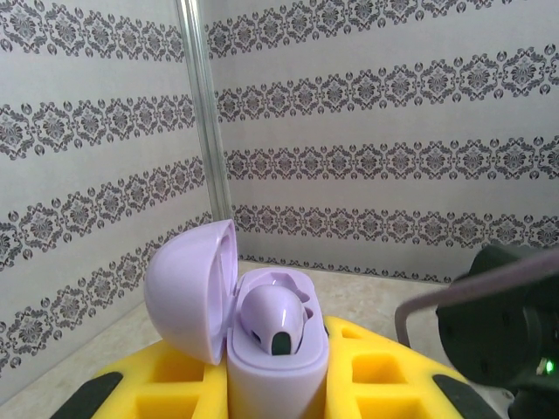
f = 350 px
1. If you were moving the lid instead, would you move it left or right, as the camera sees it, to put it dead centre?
right
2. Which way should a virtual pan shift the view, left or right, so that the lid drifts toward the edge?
right
